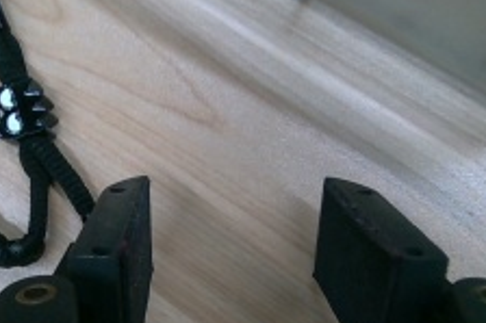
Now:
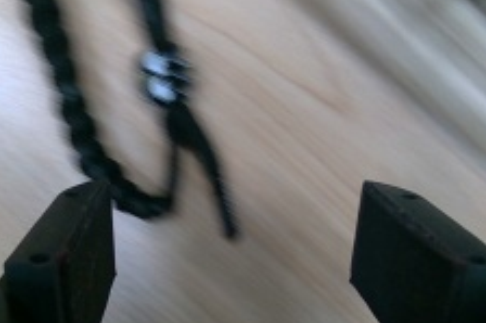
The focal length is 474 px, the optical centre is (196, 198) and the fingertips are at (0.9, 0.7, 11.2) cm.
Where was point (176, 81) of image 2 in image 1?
[27, 111]
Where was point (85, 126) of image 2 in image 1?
out of view
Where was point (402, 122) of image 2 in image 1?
[279, 128]
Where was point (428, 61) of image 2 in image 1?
[292, 65]
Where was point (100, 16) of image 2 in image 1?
out of view
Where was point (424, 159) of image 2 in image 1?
[312, 163]
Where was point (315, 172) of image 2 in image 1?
[197, 194]
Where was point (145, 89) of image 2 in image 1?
[2, 129]
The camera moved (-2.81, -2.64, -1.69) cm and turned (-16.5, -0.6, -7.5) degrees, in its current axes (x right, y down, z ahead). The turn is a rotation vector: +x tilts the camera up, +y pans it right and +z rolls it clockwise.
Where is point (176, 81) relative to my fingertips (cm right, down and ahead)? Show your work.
Same point in image 1: (27, 111)
Lens distortion: small
With the camera's turn undone = (27, 111) rotated by (16.5, 0.6, 7.5) degrees = (38, -66)
Shift in y = -66 - 81 = -147 px
Pixels from centre = -66 - 198 = -264 px
Depth = (focal length * move down - pixels from centre * move ahead) / shift = (474 * (-2.64) - (-264) * (-1.69)) / (-147) = (-1251.36 - 446.16) / (-147) = -1697.52 / (-147) = 11.5 cm
Right of the camera = (x - centre x) * depth / focal length = (176 - 196) * 11.5 / 474 = -0.5 cm
Down from the camera = (y - centre y) * depth / focal length = (81 - 198) * 11.5 / 474 = -2.8 cm
From the fingertips = (right, down, depth) - fingertips = (-0.5, -2.8, 11.5) - (0.9, 0.7, 11.2) = (-1.4, -3.5, 0.3) cm
Is that point where the fingertips would close? no
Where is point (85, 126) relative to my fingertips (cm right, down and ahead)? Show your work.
Same point in image 1: out of view, so can't triangulate
Depth ≈ 12.0 cm
Right of the camera = (x - centre x) * depth / focal length = (85 - 196) * 12.0 / 474 = -2.8 cm
Down from the camera = (y - centre y) * depth / focal length = (126 - 198) * 12.0 / 474 = -1.8 cm
From the fingertips = (right, down, depth) - fingertips = (-2.8, -1.8, 12.0) - (0.9, 0.7, 11.2) = (-3.7, -2.5, 0.8) cm
Is that point where the fingertips would close? no
